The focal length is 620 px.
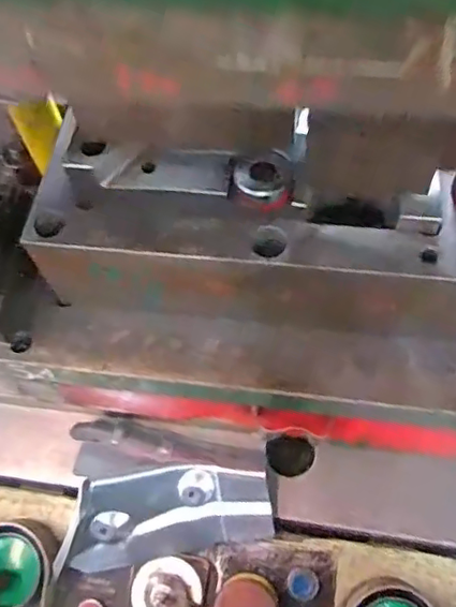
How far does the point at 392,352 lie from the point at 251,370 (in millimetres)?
125

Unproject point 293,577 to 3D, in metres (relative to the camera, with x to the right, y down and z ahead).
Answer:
(0.062, 0.259, 0.595)

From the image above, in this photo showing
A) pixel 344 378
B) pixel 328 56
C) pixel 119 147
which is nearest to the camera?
pixel 328 56

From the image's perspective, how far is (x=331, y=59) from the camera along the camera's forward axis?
0.240m

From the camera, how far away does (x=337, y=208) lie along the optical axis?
1.726 ft

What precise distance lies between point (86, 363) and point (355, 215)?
265 mm

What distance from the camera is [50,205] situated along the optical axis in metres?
0.507

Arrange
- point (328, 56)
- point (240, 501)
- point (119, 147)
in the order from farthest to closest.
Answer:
point (240, 501) → point (119, 147) → point (328, 56)

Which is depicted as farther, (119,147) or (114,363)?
(114,363)

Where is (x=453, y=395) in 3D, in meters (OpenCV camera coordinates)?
(0.185, 0.075, 0.509)

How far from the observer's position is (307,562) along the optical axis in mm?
599

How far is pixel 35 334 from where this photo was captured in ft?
1.859

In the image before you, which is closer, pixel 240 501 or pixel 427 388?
pixel 427 388

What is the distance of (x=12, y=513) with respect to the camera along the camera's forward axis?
653 millimetres

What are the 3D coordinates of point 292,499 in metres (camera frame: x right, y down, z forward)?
(0.064, 0.193, 0.617)

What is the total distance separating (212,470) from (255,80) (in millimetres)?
432

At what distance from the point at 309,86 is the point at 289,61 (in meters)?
0.015

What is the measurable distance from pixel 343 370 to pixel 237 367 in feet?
0.302

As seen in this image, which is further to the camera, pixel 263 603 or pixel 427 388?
pixel 263 603

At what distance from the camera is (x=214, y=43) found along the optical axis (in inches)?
9.35

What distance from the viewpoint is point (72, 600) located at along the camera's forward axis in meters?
0.617

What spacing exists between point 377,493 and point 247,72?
0.502 meters

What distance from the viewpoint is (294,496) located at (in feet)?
2.028
